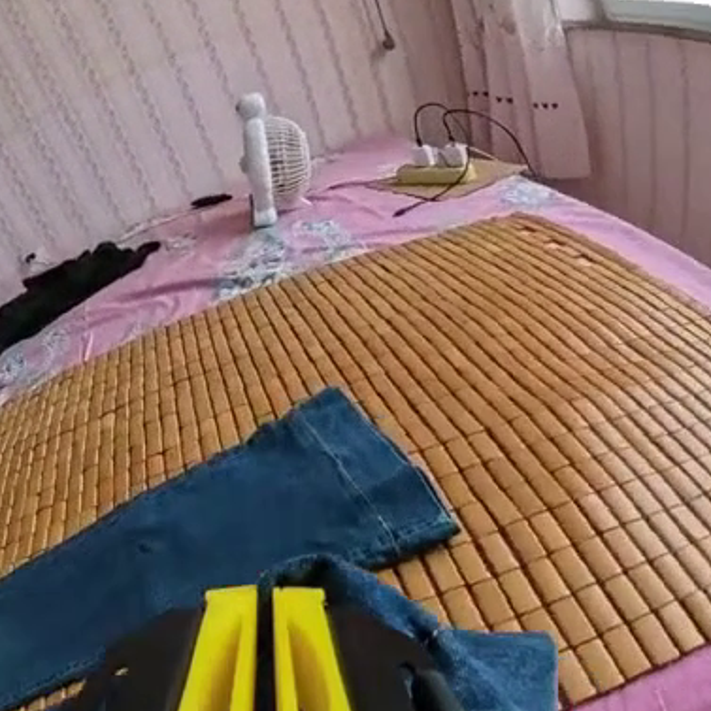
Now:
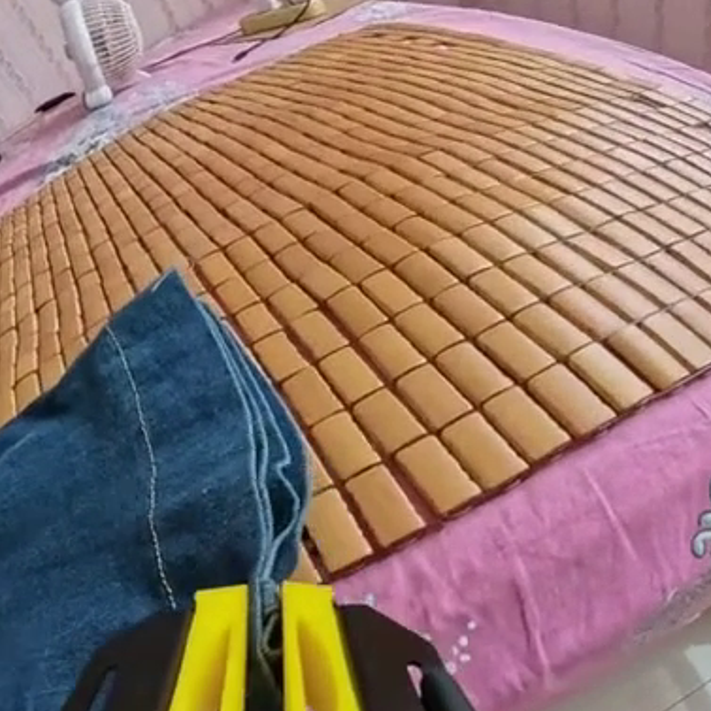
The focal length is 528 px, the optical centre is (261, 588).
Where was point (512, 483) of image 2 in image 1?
[613, 690]
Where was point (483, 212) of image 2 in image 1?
[616, 473]
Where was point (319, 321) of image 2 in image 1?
[499, 543]
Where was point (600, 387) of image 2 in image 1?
[673, 633]
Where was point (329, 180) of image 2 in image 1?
[501, 405]
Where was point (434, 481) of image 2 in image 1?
[569, 680]
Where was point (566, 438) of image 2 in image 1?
[648, 665]
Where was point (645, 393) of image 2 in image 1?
[700, 641]
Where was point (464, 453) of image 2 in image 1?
[588, 664]
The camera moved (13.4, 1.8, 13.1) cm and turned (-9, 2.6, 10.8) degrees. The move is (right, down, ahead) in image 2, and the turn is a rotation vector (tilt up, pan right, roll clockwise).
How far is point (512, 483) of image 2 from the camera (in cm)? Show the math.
Match in image 1: (613, 690)
Lens distortion: too large to triangulate
Depth by eye: about 21.1 cm
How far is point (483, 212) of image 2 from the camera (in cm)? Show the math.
Match in image 1: (616, 473)
Lens distortion: too large to triangulate
Depth by eye: about 28.2 cm
